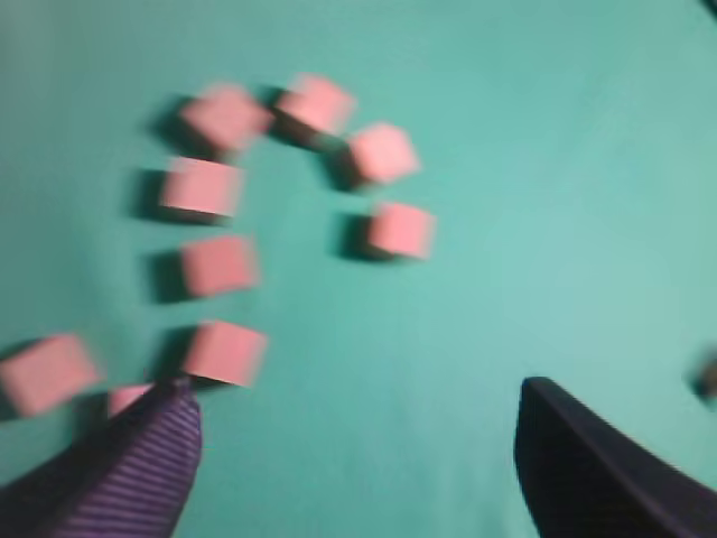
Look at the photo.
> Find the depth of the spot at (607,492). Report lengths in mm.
The depth is 81 millimeters.
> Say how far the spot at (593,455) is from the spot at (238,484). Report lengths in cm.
About 27.4 centimeters, straight-line.
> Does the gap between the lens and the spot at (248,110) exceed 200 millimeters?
Yes
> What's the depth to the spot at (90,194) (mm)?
It's about 319 millimeters away.
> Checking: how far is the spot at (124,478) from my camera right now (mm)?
Close to 83 millimeters.
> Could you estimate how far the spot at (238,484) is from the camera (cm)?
31.6 centimeters, roughly.
